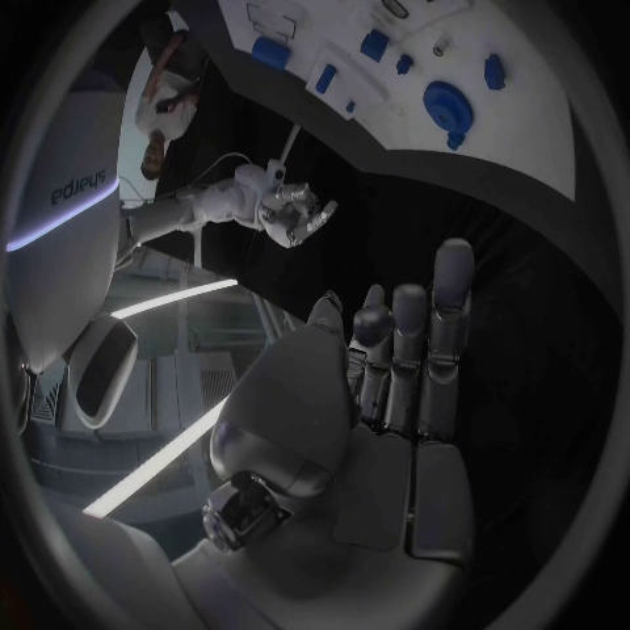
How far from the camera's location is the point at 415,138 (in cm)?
22.2

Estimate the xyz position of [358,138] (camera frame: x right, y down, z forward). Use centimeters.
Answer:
(10.6, -36.9, 37.1)

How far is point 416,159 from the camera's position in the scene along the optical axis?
0.286 metres

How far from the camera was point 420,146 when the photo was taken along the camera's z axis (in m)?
0.233

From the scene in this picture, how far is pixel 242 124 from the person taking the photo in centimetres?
70.5

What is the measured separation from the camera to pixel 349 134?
381mm

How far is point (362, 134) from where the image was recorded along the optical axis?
0.341 metres

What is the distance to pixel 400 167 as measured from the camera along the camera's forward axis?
0.355m

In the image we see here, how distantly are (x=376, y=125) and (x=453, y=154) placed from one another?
159mm

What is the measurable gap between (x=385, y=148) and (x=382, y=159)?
1.87 inches

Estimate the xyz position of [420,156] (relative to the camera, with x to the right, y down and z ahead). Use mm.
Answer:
(204, -254, 268)

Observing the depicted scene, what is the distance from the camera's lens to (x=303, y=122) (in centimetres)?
46.0

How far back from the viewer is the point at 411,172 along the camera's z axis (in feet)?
1.098

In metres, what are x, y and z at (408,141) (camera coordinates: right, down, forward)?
(0.168, -0.259, 0.245)

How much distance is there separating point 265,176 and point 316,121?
8.52 inches
